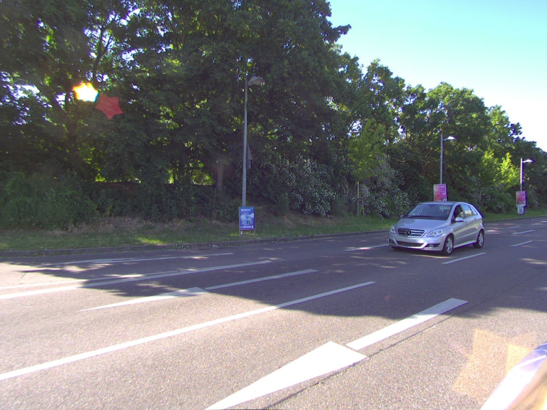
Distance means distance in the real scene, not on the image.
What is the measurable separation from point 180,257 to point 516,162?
6178 centimetres

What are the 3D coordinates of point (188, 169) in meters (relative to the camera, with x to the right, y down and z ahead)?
(-4.72, -1.92, 18.57)

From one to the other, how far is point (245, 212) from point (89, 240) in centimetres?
567

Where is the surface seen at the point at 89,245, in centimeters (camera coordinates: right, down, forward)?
(-552, 116, 982)

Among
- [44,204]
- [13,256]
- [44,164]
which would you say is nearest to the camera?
[13,256]

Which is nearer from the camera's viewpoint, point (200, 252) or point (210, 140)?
point (200, 252)

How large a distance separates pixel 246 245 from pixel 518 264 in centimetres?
763

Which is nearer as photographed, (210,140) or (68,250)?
(68,250)

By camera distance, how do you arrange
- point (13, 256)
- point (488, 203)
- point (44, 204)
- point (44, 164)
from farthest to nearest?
point (488, 203), point (44, 164), point (44, 204), point (13, 256)

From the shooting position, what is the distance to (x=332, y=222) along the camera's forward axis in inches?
791

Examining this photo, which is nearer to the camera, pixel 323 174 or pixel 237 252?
pixel 237 252

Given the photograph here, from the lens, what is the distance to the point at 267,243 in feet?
41.4

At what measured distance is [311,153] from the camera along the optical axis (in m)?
26.1

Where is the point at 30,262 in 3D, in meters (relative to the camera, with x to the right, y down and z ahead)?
(-5.88, 1.35, 7.86)

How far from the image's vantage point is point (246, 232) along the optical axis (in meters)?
14.6

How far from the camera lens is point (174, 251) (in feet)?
33.1

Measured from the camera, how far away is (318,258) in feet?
30.7

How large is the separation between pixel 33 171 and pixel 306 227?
12.9 meters

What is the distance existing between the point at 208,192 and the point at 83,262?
9.71 metres

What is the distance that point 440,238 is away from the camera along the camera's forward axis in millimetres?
10273

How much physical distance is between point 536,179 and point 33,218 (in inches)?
2382

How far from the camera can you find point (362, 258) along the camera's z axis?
9.39 metres

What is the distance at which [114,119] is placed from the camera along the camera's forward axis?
37.7 ft
